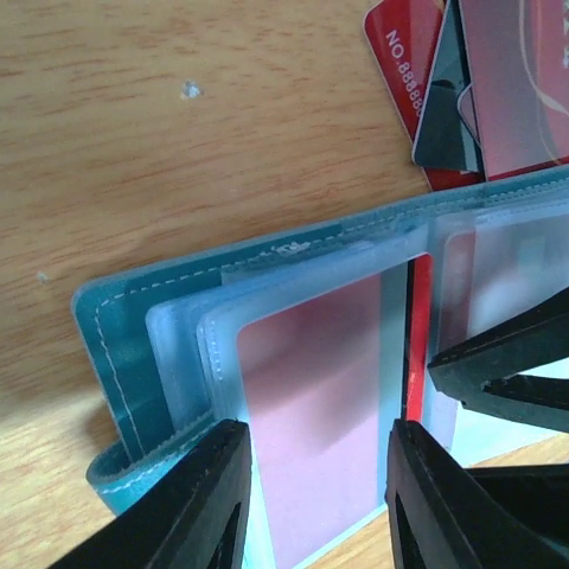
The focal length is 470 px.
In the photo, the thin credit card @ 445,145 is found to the right of the gripper.
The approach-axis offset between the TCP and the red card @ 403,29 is 40 mm.
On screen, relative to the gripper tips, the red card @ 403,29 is higher.
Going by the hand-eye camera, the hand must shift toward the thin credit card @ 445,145 up.
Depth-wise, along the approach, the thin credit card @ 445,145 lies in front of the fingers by 47 mm.
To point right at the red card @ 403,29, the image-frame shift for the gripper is up.
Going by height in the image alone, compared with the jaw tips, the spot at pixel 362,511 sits lower.
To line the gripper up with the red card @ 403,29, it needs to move 17 mm to the right.
